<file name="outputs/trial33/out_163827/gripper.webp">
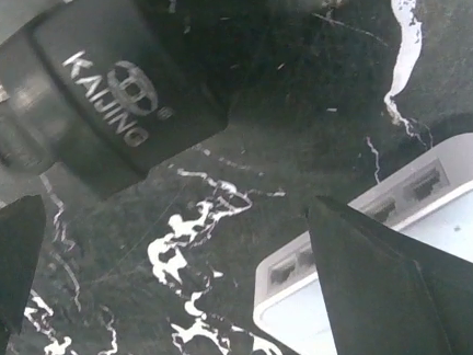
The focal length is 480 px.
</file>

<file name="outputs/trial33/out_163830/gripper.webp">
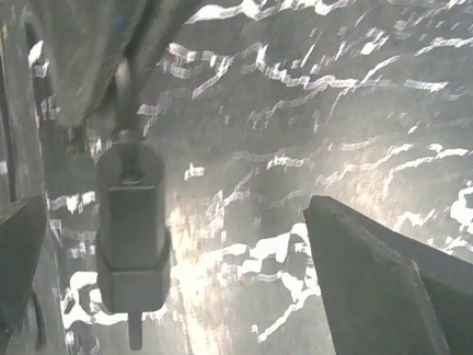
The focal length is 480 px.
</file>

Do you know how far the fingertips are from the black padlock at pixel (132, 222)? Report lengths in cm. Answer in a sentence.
The gap between the jaw tips and the black padlock at pixel (132, 222) is about 2.0 cm.

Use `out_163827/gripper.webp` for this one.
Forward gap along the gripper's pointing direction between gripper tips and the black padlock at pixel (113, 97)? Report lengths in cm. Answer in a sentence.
Along the gripper's pointing direction, the black padlock at pixel (113, 97) lies ahead of the fingertips by 1.2 cm.

